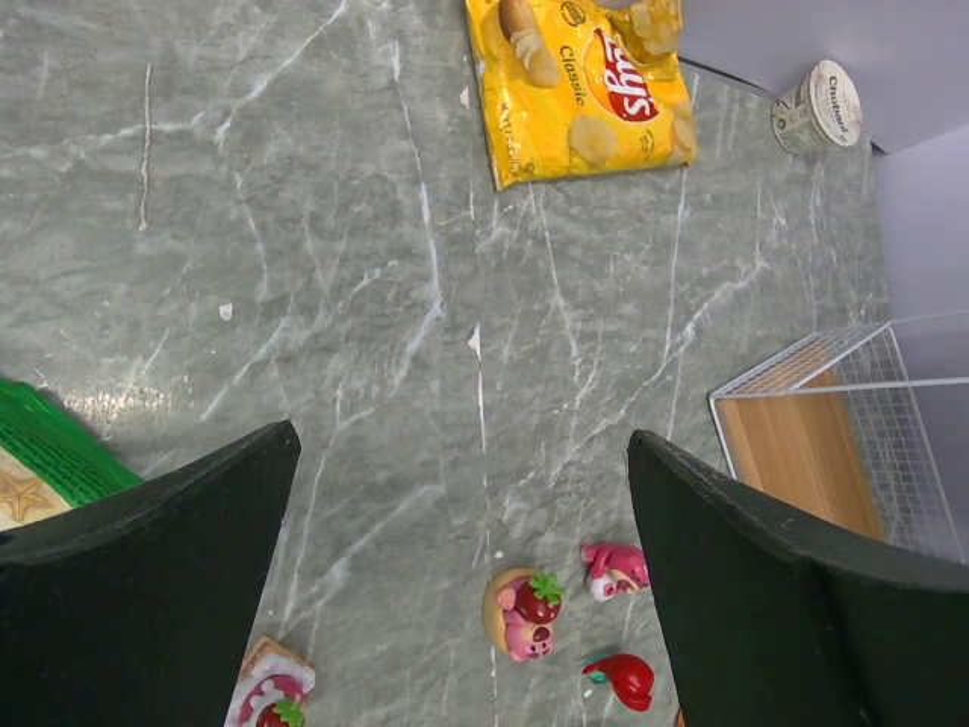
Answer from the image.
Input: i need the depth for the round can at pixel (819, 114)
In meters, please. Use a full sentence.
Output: The round can at pixel (819, 114) sits 0.623 m from the camera.
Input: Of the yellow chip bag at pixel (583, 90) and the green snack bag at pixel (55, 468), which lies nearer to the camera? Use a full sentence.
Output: Of the yellow chip bag at pixel (583, 90) and the green snack bag at pixel (55, 468), the lower depth value goes to the green snack bag.
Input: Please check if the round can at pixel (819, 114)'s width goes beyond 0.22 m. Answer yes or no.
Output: no
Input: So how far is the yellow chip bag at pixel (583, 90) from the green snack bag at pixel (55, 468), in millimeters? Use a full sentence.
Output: The Euclidean distance from the yellow chip bag at pixel (583, 90) to the green snack bag at pixel (55, 468) measures 457 mm.
